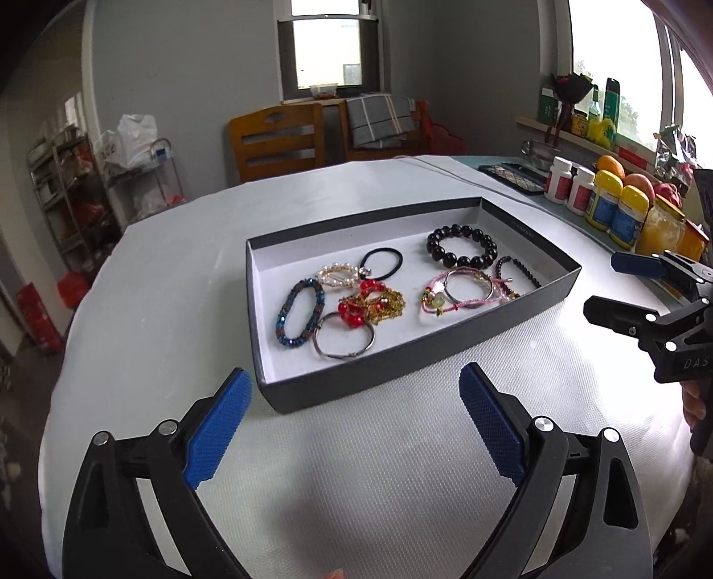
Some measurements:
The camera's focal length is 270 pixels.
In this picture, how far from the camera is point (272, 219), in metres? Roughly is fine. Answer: 0.38 metres from the camera.
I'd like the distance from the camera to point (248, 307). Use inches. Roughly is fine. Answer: Around 7 inches.
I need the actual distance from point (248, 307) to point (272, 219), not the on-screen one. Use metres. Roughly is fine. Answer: Somewhere around 0.24 metres.
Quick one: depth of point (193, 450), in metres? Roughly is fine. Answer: It's about 0.06 metres away.
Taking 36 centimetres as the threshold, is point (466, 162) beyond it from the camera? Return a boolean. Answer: True
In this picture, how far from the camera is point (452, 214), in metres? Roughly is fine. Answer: That's 0.32 metres.
